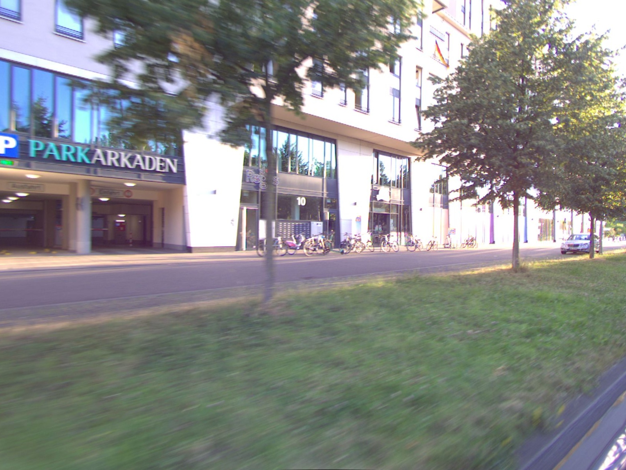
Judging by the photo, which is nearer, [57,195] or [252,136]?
[252,136]

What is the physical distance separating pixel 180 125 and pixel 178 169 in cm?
1525

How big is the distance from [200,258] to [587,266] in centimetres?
1484

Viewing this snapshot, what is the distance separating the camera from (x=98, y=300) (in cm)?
743

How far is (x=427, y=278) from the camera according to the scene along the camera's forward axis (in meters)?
9.76

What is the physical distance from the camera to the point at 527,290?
8.14 meters

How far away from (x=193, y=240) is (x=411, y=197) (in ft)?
60.5

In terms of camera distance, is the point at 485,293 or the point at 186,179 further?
the point at 186,179

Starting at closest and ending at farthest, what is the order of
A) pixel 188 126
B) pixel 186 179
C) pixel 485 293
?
pixel 188 126, pixel 485 293, pixel 186 179

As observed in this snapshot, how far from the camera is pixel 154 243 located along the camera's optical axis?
23330 mm

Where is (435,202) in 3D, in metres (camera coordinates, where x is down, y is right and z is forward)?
(-2.73, 10.62, 33.29)

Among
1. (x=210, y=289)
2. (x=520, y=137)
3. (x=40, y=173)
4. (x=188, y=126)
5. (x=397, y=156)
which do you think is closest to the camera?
(x=188, y=126)

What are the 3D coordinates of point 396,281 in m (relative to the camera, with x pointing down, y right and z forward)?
(1.08, 2.03, 9.32)

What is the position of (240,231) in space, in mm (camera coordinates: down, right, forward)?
(-182, -4236, 22888)

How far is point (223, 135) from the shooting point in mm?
5021

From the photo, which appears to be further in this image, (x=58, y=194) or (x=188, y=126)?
(x=58, y=194)

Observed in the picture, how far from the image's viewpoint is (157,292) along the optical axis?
28.3 ft

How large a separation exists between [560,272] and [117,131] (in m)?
13.0

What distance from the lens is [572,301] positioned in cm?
709

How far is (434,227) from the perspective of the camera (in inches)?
1312

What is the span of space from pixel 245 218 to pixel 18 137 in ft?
35.7

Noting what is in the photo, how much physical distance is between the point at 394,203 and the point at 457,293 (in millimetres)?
23060

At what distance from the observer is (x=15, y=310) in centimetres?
657
